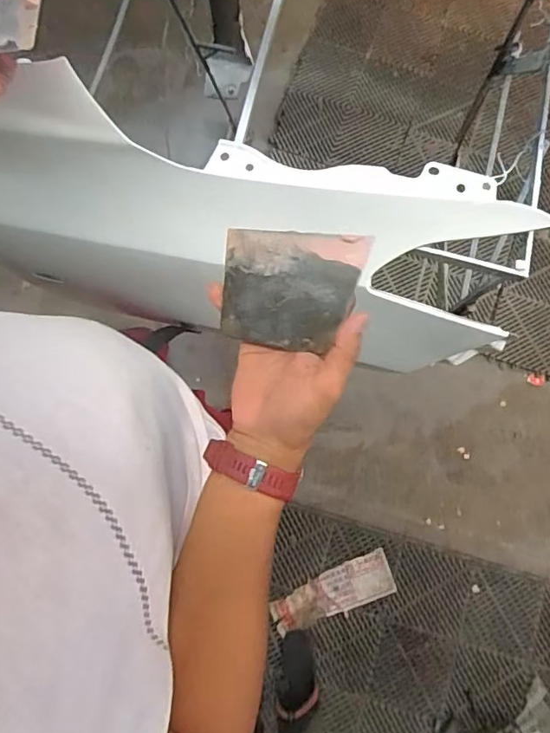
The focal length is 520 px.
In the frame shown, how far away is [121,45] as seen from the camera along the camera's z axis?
1.542 m

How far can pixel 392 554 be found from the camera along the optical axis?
1.461 metres

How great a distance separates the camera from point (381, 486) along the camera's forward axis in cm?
148.0

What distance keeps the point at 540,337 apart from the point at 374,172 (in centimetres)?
117.0

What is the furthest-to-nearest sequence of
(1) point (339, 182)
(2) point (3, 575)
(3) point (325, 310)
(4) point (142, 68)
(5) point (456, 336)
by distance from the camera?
(4) point (142, 68) > (5) point (456, 336) > (1) point (339, 182) > (3) point (325, 310) > (2) point (3, 575)

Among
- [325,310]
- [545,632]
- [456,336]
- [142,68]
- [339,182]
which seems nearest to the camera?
[325,310]

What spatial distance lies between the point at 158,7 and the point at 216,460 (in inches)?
58.70

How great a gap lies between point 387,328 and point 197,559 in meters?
0.341

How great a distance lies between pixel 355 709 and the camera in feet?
4.728

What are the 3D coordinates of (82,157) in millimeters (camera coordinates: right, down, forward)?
(-206, -227, 559)

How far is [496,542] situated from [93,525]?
1.387 m

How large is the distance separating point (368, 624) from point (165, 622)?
1.217 meters

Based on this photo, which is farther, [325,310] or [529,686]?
[529,686]

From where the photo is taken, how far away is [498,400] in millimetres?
1477

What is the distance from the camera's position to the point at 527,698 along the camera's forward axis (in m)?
1.419

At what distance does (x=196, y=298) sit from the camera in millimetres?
689

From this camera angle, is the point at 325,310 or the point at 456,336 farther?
the point at 456,336

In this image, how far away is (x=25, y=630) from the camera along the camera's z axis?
0.260 metres

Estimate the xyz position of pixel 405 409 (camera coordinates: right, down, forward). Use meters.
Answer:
(0.374, 0.116, 1.482)

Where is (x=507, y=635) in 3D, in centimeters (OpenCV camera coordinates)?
(61.6, 69.5, 142.7)

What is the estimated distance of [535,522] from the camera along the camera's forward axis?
1460 millimetres

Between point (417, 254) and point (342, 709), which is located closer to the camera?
point (417, 254)

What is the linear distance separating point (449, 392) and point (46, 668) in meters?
1.356
